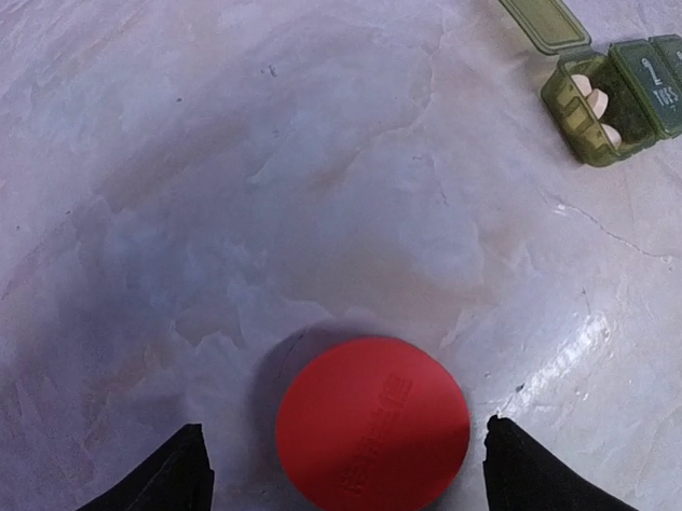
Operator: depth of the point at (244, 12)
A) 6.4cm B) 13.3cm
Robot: B
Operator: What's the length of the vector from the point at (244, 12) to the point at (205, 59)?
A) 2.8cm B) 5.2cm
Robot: A
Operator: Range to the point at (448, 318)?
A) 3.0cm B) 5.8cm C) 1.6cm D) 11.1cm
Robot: D
